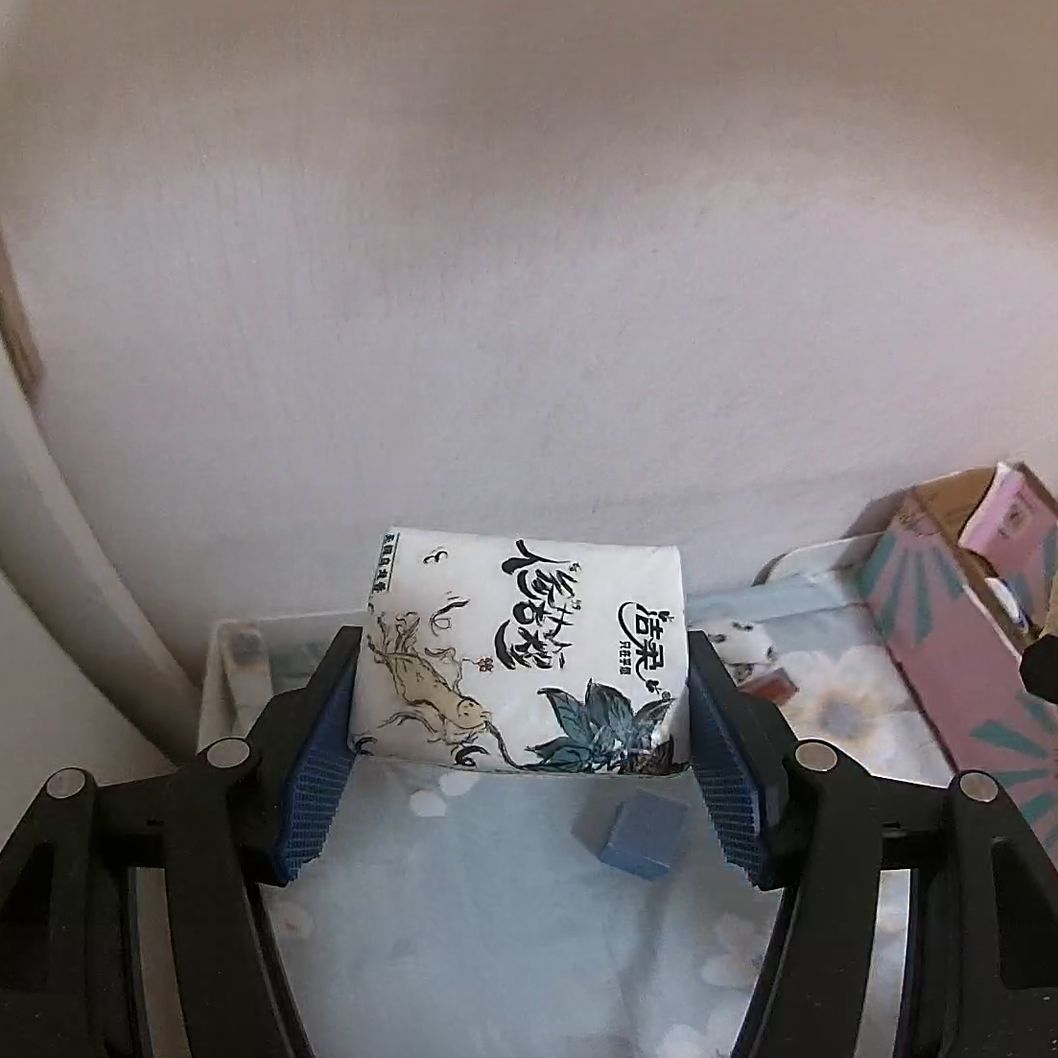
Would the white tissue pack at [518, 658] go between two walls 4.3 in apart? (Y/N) Y
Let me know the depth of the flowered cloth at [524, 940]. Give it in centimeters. 26.1 cm
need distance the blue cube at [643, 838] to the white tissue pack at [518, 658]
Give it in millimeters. 256 mm
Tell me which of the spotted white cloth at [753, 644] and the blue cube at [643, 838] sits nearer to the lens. the blue cube
